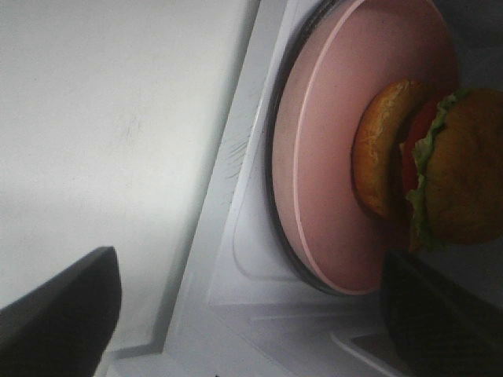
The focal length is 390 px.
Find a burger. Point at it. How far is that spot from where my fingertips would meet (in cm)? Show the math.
Where the fingertips would meet: at (252, 274), depth ~ 12.0 cm
Burger: at (427, 156), depth ~ 24.8 cm
Ahead = object depth - fingertip depth = 24.8 - 12.0 = 12.8 cm
Right of the fingertips ~ 11.0 cm
Down from the fingertips ~ -4.1 cm
Total distance = sqrt(ahead**2 + right**2 + down**2) = sqrt(12.8**2 + 11.0**2 + (-4.1)**2) = 17.4 cm
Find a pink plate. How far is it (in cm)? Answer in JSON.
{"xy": [371, 43], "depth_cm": 26.9}
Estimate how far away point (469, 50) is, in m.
0.411
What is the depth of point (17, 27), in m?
0.193
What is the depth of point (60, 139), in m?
0.213
